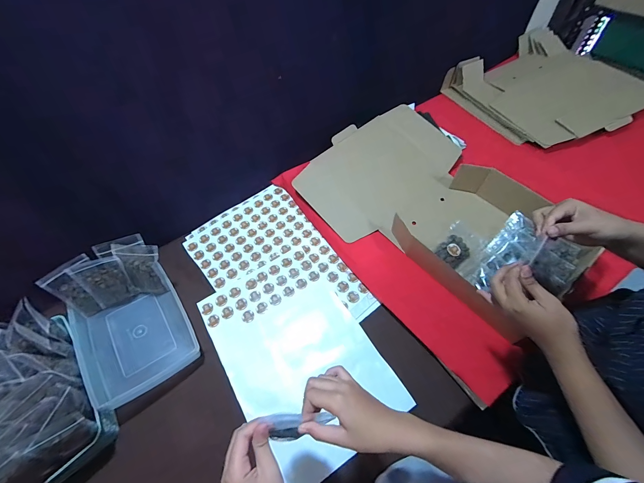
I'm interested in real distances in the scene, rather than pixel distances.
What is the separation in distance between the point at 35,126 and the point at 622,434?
43.93 inches

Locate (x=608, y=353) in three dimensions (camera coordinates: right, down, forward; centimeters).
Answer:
(42.4, 16.6, 43.1)

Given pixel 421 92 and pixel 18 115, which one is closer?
pixel 18 115

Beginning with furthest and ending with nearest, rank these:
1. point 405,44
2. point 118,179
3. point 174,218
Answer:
point 405,44 → point 174,218 → point 118,179

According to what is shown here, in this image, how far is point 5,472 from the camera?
47.0 cm

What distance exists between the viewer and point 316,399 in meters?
0.354

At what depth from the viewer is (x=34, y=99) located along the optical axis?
59.9 centimetres

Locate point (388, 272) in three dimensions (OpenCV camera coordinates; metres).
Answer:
(0.171, 0.081, 0.755)

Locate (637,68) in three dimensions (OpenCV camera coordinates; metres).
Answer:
(1.497, -0.820, 1.388)

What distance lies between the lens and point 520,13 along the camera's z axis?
109.1 centimetres

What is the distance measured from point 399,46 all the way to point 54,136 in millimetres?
1027

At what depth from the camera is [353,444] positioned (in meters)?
0.330

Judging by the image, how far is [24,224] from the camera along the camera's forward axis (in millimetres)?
638

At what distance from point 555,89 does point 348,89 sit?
2.786 ft

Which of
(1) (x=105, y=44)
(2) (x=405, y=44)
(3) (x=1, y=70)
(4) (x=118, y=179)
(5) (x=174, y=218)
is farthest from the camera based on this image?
(2) (x=405, y=44)

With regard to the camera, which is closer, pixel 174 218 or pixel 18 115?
pixel 18 115

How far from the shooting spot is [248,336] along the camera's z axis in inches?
27.66

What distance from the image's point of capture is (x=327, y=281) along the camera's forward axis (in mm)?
768

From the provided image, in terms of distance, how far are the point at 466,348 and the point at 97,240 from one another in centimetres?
93.6

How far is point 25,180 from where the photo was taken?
0.615 m

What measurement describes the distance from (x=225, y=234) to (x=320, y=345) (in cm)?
43.0

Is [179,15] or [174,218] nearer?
[179,15]

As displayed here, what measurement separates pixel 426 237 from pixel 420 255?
0.318ft
